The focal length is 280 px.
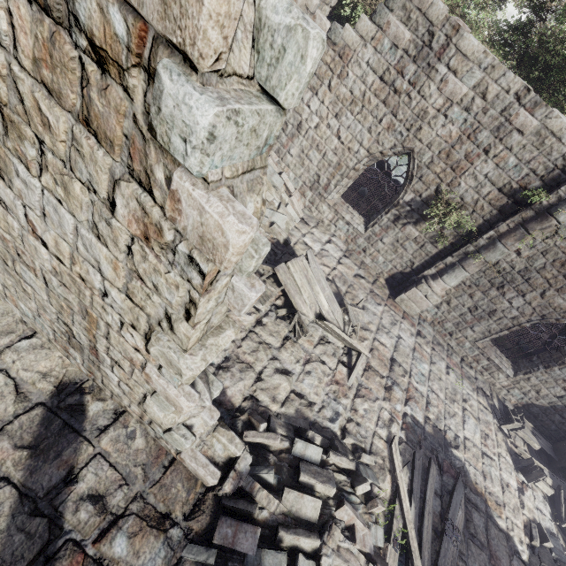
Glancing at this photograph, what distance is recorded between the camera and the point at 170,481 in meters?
4.66

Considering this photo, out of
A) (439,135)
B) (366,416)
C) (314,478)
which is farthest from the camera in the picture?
(439,135)

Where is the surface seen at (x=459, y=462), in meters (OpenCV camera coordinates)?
(5.23, 5.34, 8.39)

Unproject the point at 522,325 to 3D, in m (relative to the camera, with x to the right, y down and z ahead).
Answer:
(8.74, 1.57, 10.34)

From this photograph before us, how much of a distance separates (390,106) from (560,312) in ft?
29.2

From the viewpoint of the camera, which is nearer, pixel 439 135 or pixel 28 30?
pixel 28 30

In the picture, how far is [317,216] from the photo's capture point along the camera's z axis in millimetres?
11938

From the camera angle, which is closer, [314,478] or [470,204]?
[314,478]

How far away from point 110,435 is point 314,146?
34.2ft

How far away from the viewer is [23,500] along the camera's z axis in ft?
12.3

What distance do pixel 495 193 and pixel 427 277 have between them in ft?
11.1

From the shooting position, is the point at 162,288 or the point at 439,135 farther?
the point at 439,135

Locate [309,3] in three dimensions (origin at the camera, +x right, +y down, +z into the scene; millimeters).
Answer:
(773, -8265, 8383)

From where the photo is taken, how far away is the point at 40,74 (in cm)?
177

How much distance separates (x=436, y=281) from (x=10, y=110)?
37.4 feet

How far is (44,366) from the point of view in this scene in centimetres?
461

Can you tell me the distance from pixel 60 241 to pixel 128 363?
168 centimetres

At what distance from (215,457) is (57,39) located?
5264 mm

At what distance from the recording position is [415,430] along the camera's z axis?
8.17 metres

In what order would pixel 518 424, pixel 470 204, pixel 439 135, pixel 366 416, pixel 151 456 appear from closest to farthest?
pixel 151 456, pixel 366 416, pixel 439 135, pixel 470 204, pixel 518 424

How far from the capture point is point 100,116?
1.69 meters

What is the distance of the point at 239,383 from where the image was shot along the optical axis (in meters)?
6.20

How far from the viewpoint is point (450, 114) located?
8.30 meters
